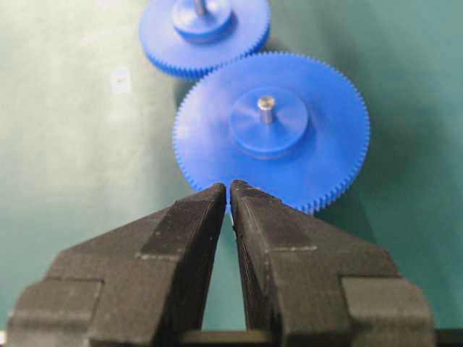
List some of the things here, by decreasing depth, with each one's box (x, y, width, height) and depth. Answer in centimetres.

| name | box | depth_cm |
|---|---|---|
| blue plastic gear | [139, 0, 132, 80] | 41.6 |
| blue plastic gear | [173, 53, 197, 160] | 34.8 |
| metal shaft | [258, 95, 18, 29] | 33.6 |

